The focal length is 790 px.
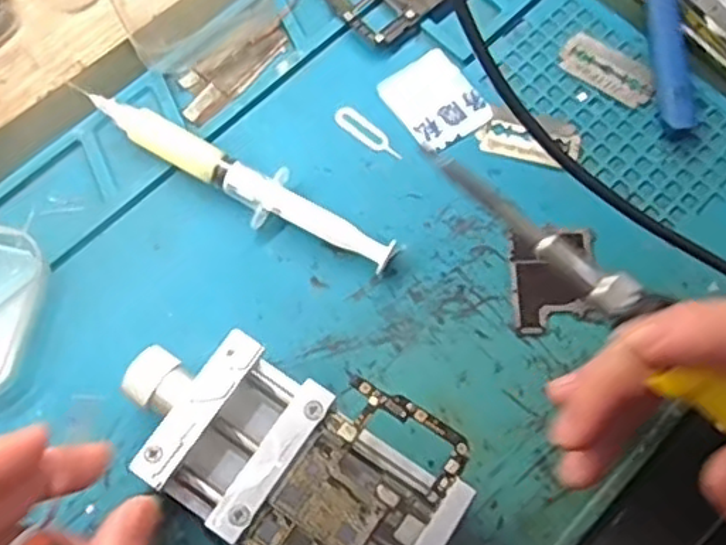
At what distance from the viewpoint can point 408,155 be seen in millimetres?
325

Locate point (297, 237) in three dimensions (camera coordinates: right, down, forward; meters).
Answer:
(-0.026, -0.014, 0.310)

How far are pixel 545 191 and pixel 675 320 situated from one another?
133 millimetres

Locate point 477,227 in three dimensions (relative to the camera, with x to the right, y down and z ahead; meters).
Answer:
(0.046, -0.018, 0.315)

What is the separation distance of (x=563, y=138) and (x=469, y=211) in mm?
54

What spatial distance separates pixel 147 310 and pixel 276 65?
117 millimetres

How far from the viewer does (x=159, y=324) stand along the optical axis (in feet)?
0.97

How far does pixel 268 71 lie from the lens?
1.096 feet

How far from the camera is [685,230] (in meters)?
0.32

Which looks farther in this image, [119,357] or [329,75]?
[329,75]

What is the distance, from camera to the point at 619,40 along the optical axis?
348 millimetres

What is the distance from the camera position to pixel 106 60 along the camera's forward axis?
0.34 meters

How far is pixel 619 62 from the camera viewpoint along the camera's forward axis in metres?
0.34

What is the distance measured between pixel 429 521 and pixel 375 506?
18 millimetres

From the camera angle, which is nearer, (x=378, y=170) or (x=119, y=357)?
(x=119, y=357)

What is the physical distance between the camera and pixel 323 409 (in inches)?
10.11

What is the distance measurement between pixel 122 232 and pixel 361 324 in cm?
10.0

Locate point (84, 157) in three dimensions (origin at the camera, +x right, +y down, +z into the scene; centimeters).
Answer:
(-11.1, -4.5, 31.5)

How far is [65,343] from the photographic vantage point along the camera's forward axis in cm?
29.0

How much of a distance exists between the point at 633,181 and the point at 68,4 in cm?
25.3
